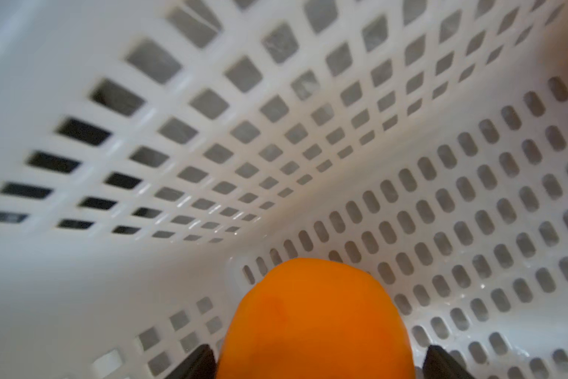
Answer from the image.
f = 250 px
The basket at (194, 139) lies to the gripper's left.
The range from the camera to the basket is 2.7 inches.
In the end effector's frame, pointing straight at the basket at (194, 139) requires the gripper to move up.
